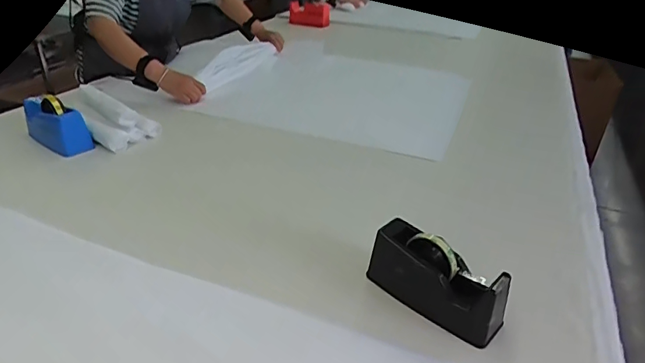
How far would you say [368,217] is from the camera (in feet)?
3.61

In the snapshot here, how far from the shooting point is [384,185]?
100.7 centimetres

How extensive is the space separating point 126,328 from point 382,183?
0.57 m

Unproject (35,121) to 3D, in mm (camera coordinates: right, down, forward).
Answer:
(-646, -136, 1039)

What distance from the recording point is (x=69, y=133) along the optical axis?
0.99 metres

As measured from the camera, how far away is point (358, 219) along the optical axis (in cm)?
111.3

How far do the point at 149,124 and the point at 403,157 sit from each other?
574 mm

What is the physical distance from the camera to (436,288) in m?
0.64

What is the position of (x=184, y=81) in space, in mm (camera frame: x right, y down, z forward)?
(-355, -257, 1183)

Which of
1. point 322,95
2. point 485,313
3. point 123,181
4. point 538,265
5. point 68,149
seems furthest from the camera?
point 322,95

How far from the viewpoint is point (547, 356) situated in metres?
0.64

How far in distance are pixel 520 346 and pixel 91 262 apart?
0.62 m

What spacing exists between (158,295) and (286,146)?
49.4 centimetres

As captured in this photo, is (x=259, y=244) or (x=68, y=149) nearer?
(x=259, y=244)

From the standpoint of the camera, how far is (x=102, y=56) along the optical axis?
129.4 centimetres

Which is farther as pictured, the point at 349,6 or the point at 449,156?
the point at 349,6

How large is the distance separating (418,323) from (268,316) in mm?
217

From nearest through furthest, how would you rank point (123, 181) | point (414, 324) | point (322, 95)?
1. point (414, 324)
2. point (123, 181)
3. point (322, 95)

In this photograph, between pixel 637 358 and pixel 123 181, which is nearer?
pixel 123 181

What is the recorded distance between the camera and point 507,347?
64.9 centimetres

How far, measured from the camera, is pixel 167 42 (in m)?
1.41

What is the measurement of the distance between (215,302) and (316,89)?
98.4 centimetres

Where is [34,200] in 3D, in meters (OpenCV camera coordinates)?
(-0.537, 0.035, 0.861)
